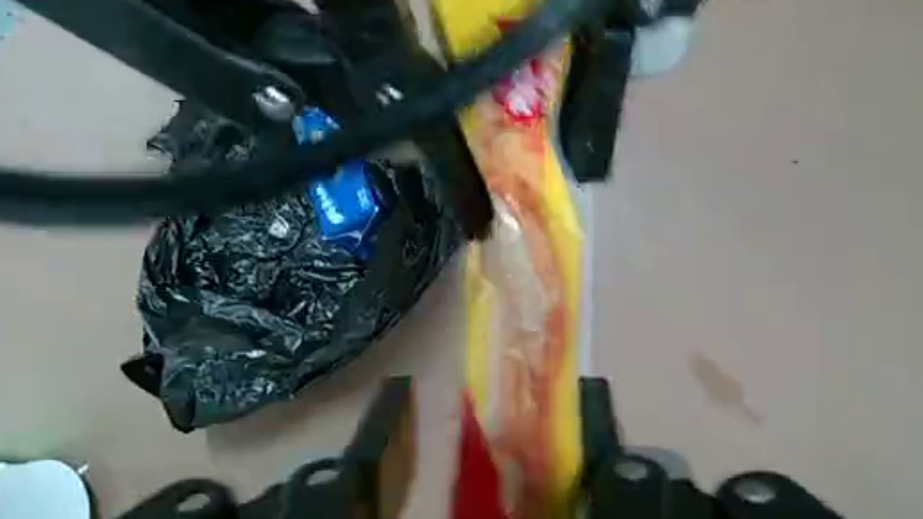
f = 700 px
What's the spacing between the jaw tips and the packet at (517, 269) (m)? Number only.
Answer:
0.058
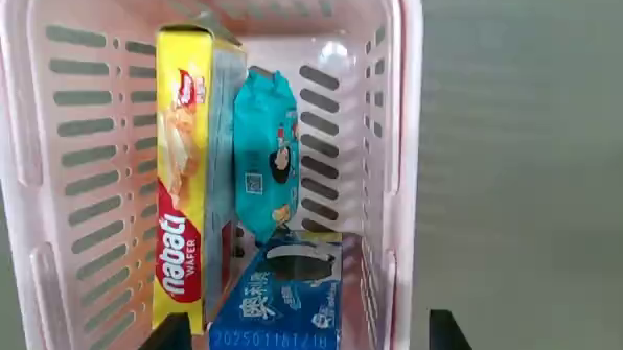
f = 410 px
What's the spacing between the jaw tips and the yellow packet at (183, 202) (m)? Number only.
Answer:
0.131
